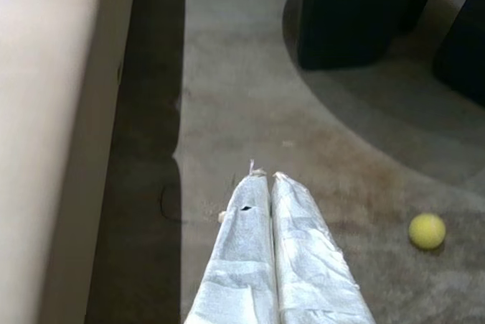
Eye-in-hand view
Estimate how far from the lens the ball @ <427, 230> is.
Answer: Looks like 86.8 centimeters.
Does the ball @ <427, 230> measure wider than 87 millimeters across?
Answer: No
